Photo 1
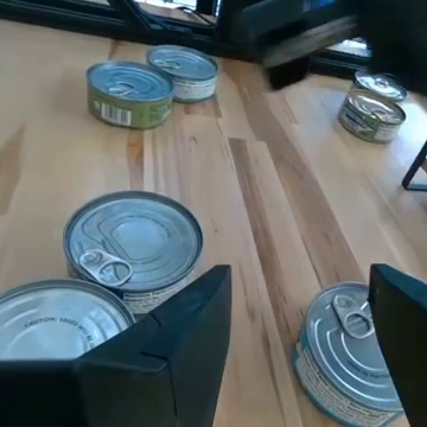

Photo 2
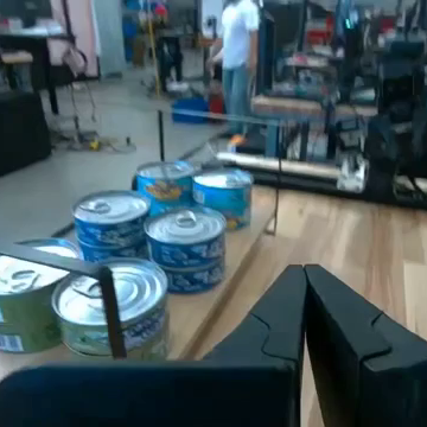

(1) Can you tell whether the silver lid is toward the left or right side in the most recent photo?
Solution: Left.
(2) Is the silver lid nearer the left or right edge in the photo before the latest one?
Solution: Left.
